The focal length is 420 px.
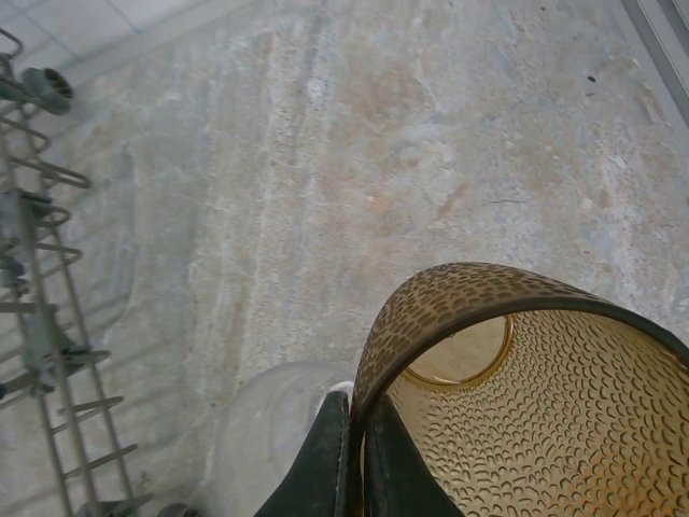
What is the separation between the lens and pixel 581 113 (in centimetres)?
25.3

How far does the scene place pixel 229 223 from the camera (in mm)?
295

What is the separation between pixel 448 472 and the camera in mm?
124

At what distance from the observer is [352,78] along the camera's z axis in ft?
0.952

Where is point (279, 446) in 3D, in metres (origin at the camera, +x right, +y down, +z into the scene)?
(-0.030, 0.081, 0.182)

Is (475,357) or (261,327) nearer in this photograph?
(475,357)

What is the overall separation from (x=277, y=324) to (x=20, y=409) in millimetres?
212

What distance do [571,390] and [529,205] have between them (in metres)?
0.154

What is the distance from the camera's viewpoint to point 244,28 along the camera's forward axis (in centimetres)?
31.7

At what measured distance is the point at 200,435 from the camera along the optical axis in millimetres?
276

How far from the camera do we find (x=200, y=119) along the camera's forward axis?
31.3cm

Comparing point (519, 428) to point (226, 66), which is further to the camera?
point (226, 66)

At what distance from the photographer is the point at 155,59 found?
1.087ft

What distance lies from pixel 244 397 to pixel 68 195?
257 millimetres

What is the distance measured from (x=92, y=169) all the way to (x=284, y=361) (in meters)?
0.219

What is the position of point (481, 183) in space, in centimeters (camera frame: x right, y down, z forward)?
(8.2, -4.7, 26.0)

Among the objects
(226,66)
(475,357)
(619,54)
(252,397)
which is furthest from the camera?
(226,66)
